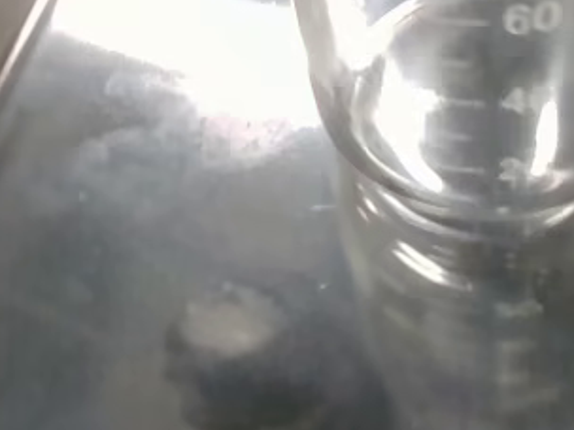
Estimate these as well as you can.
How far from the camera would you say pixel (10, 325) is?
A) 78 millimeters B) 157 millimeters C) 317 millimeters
B
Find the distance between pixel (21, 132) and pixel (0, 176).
8 millimeters
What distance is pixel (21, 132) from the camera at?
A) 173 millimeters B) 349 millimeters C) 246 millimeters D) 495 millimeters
A
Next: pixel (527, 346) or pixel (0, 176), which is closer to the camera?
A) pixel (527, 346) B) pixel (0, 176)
A
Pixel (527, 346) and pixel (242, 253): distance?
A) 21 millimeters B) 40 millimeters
B
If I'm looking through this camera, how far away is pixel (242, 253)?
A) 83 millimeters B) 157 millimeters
B
